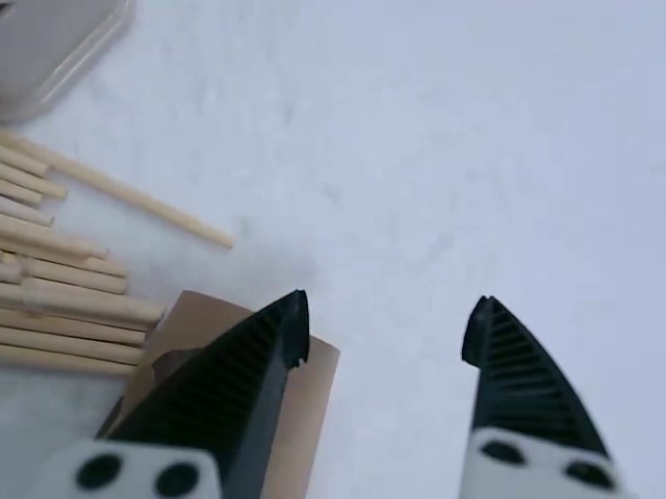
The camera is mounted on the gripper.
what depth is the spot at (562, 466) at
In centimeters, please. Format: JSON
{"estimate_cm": 7.4}

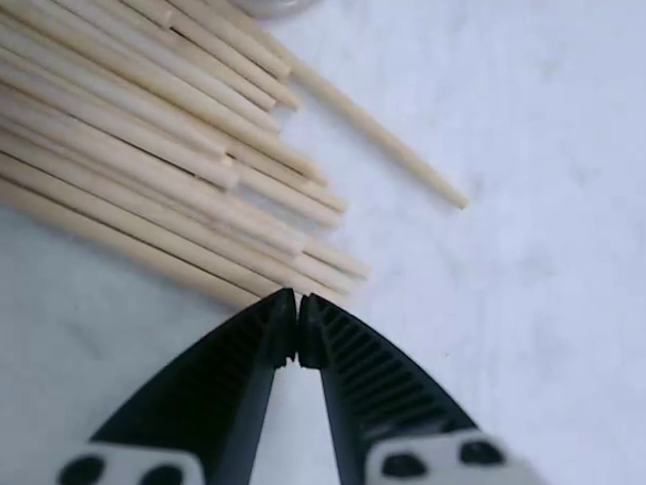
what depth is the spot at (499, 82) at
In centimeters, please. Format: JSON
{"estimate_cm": 15.5}

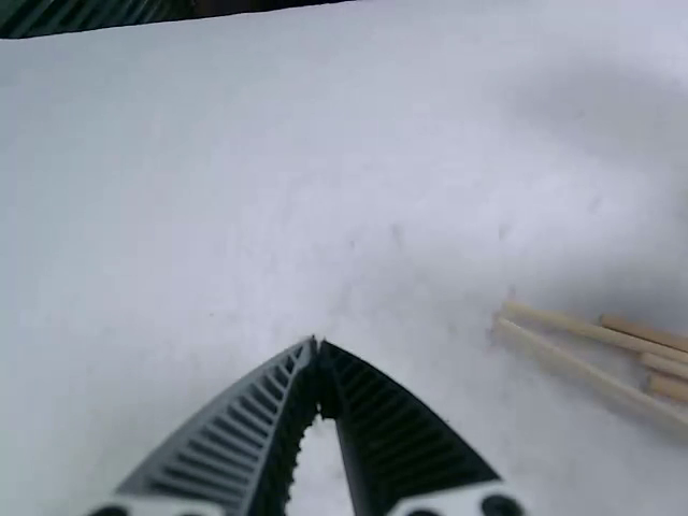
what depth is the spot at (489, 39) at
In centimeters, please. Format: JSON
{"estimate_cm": 29.6}

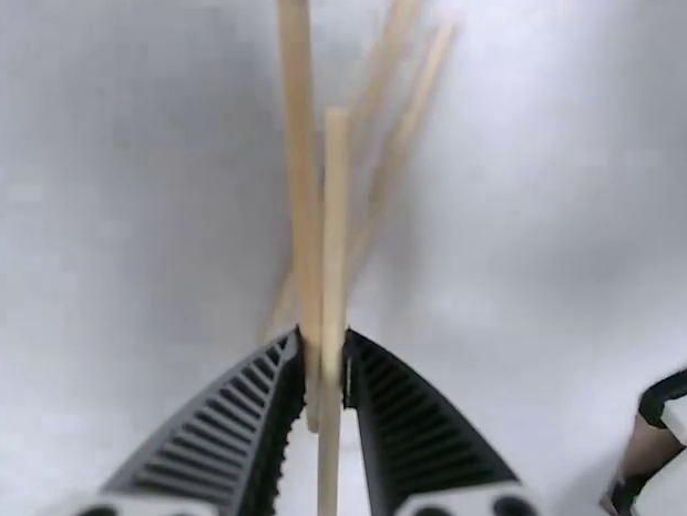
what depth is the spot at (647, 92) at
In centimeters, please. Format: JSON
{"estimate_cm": 14.5}

